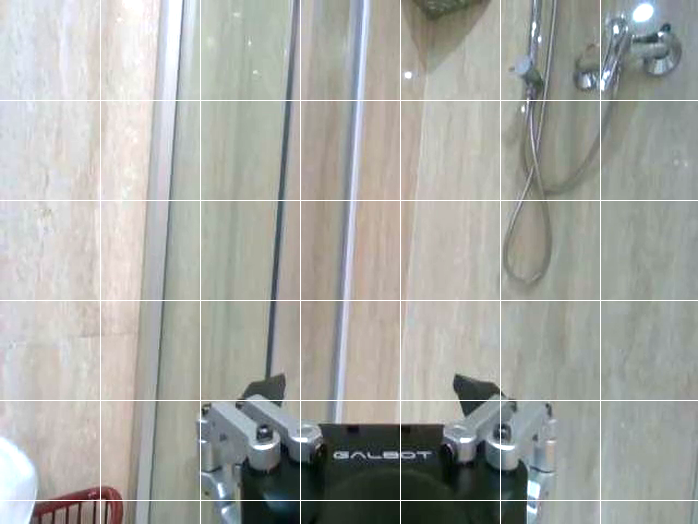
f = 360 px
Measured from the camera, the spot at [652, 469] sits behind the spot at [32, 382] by 22.1 cm.
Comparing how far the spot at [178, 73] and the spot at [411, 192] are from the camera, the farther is the spot at [411, 192].
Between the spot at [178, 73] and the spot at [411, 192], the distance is 85.1 cm.
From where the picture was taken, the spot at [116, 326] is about 68.0 cm away.
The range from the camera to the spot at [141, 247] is 69.8 cm.
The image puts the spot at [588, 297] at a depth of 92.3 cm.
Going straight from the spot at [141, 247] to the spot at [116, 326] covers 12.3 cm.
